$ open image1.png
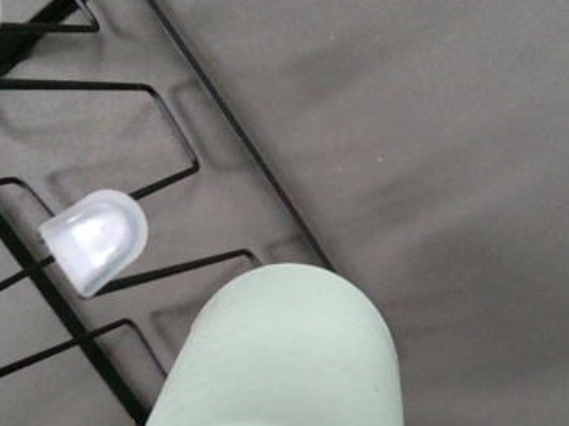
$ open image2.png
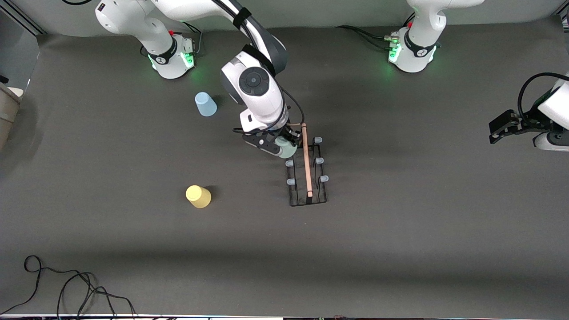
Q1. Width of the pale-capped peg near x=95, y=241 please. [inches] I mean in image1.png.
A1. 1 inch

